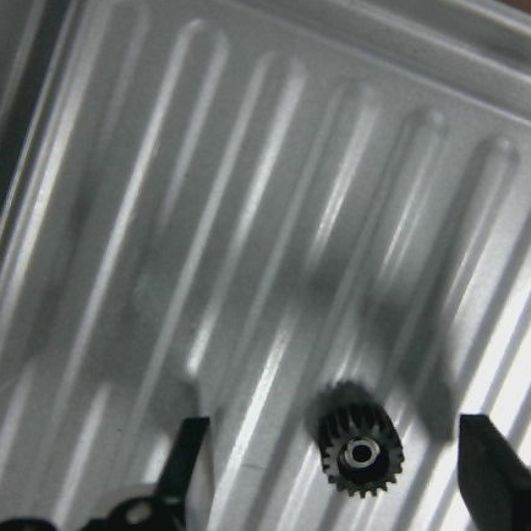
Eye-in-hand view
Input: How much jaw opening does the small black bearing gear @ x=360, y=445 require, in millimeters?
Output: roughly 21 millimeters
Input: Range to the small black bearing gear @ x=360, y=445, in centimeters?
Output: roughly 15.0 centimeters
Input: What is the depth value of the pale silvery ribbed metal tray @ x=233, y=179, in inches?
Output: roughly 5.8 inches
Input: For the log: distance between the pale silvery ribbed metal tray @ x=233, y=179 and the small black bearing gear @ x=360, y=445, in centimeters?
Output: roughly 7.8 centimeters
